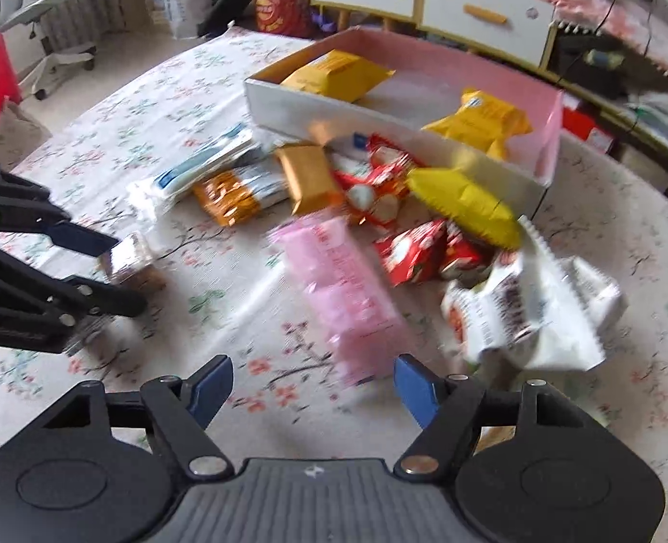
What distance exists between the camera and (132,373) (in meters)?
0.172

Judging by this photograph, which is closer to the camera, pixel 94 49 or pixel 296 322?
pixel 296 322

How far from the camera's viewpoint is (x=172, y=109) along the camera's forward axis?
33.7cm

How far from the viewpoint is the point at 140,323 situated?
19.1cm

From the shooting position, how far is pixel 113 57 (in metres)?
1.348

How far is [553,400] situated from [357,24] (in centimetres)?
130.0

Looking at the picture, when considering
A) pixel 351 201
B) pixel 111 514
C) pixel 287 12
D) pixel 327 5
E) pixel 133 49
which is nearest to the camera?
pixel 111 514

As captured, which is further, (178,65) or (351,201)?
(178,65)

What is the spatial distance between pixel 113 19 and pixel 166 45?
83.6 centimetres

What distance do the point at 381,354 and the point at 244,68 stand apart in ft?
1.284

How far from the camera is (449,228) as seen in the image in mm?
183

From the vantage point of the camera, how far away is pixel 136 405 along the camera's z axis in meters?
0.076

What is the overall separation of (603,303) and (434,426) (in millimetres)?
134

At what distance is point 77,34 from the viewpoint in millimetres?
1411

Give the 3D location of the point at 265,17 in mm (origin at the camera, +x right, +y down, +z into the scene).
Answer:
(-257, -1016, 1150)

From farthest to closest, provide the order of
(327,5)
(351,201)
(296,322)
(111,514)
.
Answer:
(327,5) → (351,201) → (296,322) → (111,514)

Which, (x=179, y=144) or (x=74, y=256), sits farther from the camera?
(x=179, y=144)

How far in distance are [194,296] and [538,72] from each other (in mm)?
1024

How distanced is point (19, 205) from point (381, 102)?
0.315m

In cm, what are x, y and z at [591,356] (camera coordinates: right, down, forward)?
(11.2, 3.6, 12.3)

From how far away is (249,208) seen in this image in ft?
0.753

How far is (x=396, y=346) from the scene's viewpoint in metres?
0.161

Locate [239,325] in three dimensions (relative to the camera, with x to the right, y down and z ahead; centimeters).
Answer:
(-5.1, 3.0, 18.9)
